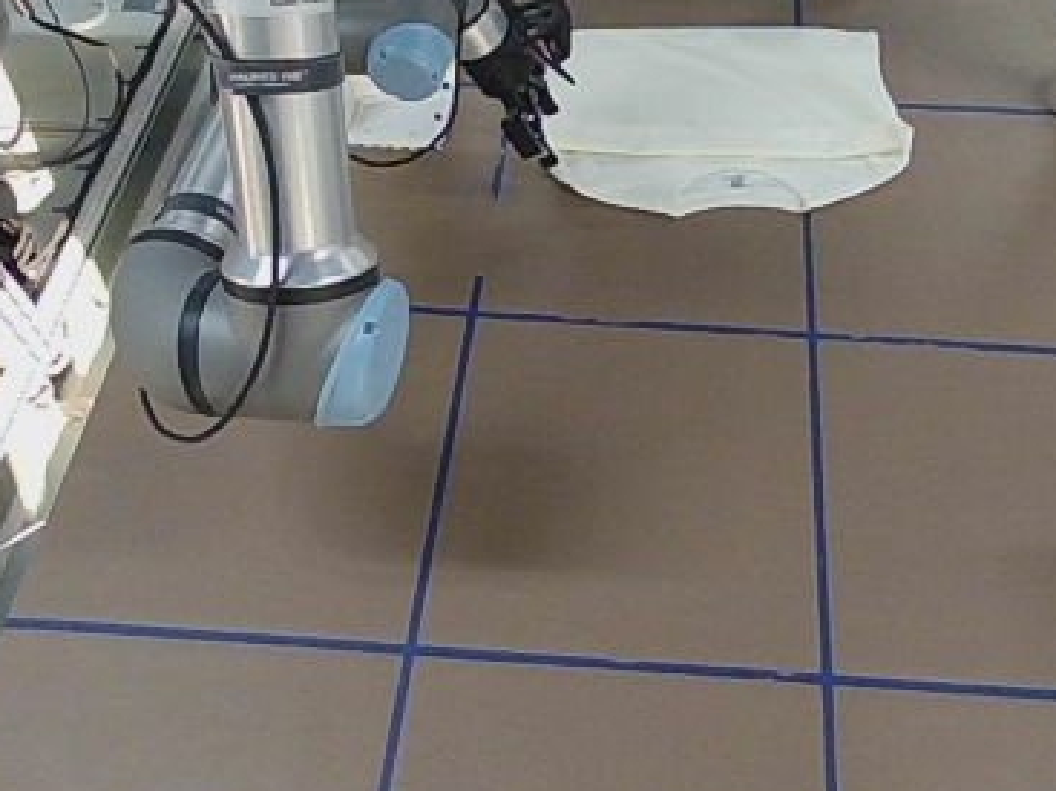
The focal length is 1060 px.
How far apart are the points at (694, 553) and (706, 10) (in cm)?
86.9
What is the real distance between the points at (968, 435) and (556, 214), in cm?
56.1
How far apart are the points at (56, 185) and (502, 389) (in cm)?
164.2
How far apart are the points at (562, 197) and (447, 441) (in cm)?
37.8
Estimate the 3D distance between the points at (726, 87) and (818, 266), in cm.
32.3
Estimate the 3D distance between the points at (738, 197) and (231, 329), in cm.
73.9
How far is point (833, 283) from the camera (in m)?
1.280
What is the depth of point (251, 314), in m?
0.774
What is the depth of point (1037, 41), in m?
1.540
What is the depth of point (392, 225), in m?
1.329
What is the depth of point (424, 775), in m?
0.957
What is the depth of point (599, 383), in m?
1.194
